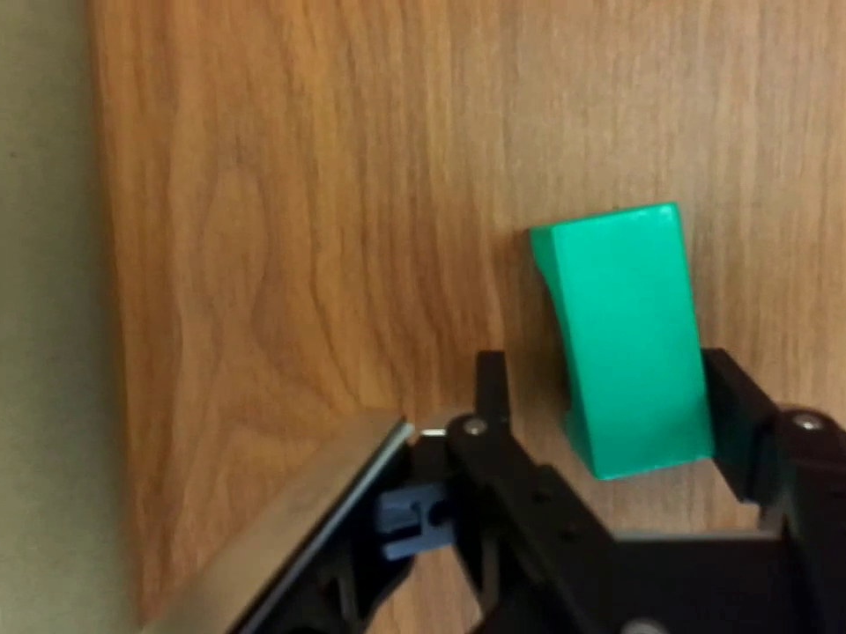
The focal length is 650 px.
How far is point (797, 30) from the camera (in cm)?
17.9
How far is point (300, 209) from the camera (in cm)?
17.1
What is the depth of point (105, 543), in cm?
20.2
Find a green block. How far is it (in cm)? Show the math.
Position in the image: (631, 342)
Opposite edges: (602, 214), (658, 469)
Size in the image = √((658 - 602)² + (469 - 214)²) = 261 px
Actual size ≈ 6.4 cm
Distance = focal length × actual size / size in the image = 650 × 6.4 / 261 = 15.9 cm
